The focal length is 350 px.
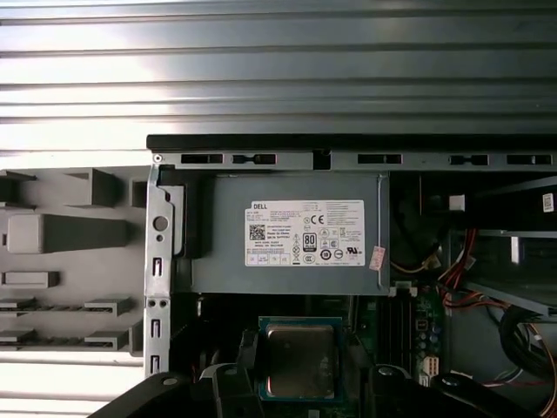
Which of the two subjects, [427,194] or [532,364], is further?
[532,364]

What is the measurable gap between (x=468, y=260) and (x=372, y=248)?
0.163 metres

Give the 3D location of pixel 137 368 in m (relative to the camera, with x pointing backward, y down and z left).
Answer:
(-0.385, 0.175, 0.160)

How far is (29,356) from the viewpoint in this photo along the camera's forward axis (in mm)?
391

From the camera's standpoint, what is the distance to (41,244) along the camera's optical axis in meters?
0.246

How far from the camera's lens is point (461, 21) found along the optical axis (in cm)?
38.4

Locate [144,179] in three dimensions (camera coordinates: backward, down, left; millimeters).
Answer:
(-351, -35, 138)

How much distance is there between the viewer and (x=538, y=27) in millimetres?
379

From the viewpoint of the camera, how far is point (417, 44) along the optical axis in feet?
1.265

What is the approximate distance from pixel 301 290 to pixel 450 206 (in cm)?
11.3

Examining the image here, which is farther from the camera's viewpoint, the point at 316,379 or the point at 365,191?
the point at 365,191

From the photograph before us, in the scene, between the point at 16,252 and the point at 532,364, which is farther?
the point at 532,364

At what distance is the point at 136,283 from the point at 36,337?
5.13 inches

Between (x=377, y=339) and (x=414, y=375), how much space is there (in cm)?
5.3

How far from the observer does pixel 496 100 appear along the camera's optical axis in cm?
37.9

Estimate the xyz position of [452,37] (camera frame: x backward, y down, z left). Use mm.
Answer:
(-384, -199, -197)

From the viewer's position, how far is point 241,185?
0.745 ft

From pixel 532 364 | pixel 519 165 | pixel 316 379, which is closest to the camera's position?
pixel 316 379

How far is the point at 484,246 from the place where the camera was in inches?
14.15

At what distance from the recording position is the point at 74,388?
38.7 centimetres

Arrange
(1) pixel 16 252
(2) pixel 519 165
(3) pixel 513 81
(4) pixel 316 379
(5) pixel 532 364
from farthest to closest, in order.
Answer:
1. (3) pixel 513 81
2. (5) pixel 532 364
3. (1) pixel 16 252
4. (2) pixel 519 165
5. (4) pixel 316 379

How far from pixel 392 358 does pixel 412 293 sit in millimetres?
71

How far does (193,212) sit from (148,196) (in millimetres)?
29
